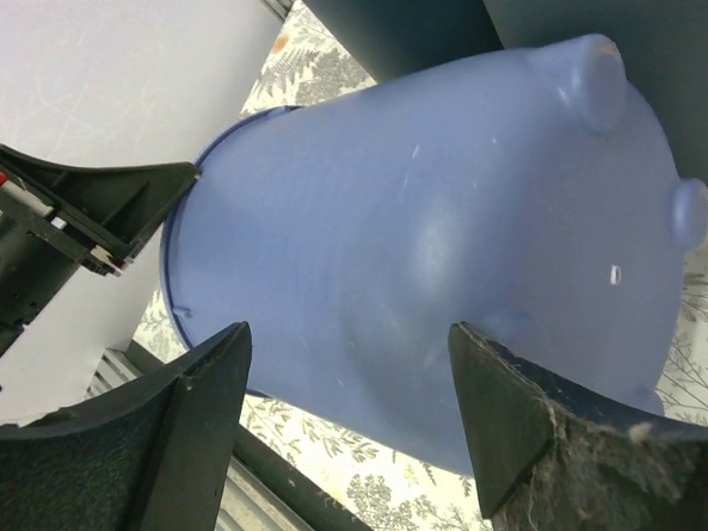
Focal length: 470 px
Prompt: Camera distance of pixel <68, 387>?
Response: Pixel <68, 387> sits about 79.4 cm away.

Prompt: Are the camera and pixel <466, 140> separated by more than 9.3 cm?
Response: yes

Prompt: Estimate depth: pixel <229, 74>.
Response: Pixel <229, 74> sits about 88.1 cm away.

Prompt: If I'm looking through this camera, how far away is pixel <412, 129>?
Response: It's 18.5 cm away.

